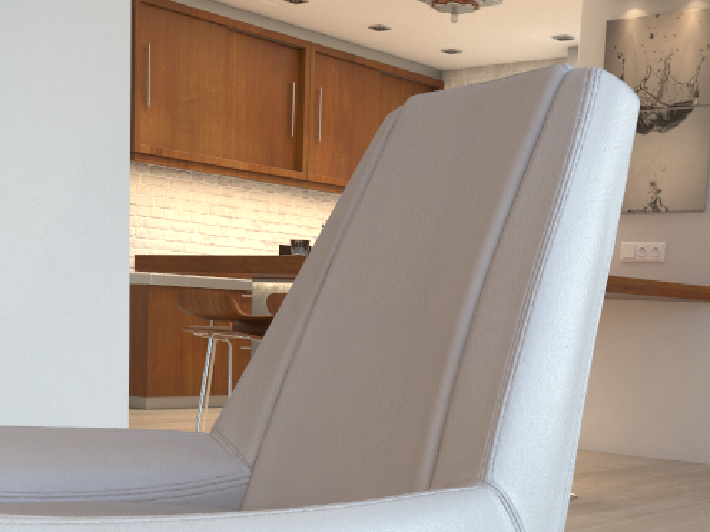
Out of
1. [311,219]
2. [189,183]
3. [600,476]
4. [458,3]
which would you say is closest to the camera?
[600,476]

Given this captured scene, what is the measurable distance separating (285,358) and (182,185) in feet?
26.1

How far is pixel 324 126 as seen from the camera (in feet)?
33.3

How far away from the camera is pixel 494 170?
5.15ft

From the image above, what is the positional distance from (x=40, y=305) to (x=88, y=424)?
37 centimetres

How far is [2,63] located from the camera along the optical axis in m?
3.49

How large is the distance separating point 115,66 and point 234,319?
1.68 meters

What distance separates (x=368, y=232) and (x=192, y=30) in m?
7.64

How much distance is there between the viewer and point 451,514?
3.91 ft

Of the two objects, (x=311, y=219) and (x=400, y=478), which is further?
(x=311, y=219)

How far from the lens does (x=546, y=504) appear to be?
1.35m

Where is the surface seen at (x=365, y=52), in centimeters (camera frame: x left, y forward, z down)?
(-10, 1053, -166)

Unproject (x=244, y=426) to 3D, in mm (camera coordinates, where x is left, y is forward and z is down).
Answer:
(160, 1790, 228)

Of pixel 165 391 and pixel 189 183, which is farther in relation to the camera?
pixel 189 183

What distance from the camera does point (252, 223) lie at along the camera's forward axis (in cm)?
1015

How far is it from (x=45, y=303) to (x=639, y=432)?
4.08 meters

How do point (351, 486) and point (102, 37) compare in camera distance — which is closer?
point (351, 486)

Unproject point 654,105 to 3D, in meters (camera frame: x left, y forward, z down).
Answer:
(-1.58, 6.83, -0.83)

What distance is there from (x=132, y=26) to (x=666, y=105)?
3717 mm

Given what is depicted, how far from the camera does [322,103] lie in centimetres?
1014

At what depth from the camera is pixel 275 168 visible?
31.8 feet

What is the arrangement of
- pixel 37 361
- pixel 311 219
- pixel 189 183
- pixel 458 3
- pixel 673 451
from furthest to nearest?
1. pixel 311 219
2. pixel 189 183
3. pixel 458 3
4. pixel 673 451
5. pixel 37 361

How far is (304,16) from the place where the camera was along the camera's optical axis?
9.61 m
